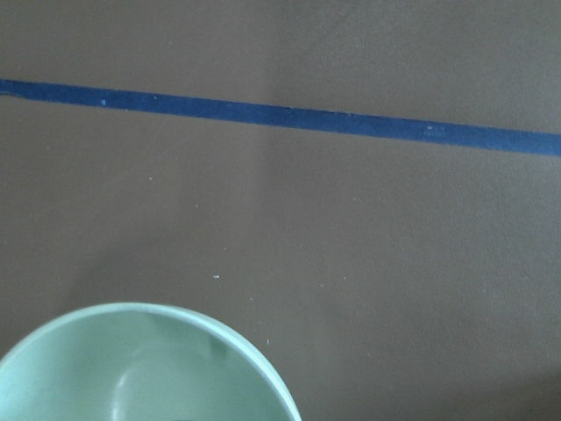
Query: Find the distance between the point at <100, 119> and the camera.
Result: About 20.8 centimetres from the camera.
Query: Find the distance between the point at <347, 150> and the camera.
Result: About 19.3 centimetres from the camera.
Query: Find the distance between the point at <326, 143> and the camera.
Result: About 19.5 centimetres from the camera.
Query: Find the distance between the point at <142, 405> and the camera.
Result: About 19.2 centimetres from the camera.
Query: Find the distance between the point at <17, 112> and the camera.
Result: About 21.3 centimetres from the camera.
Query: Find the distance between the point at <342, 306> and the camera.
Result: About 19.0 centimetres from the camera.
